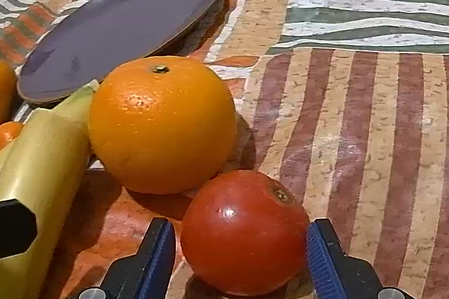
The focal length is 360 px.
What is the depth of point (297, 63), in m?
0.189
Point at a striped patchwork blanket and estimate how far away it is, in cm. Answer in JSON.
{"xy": [366, 35], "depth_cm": 20.2}
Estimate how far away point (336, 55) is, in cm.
18.1
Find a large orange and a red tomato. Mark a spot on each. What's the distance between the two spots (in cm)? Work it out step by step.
Large orange: at (162, 117), depth ~ 13.6 cm
Red tomato: at (243, 230), depth ~ 11.3 cm
Offset across the image ~ 4.9 cm
Depth offset = 13.6 - 11.3 = 2.3 cm
Straight-line distance = sqrt(offset across the image**2 + depth offset**2) = sqrt(4.9**2 + 2.3**2) = 5.4 cm
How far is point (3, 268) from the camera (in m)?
0.109
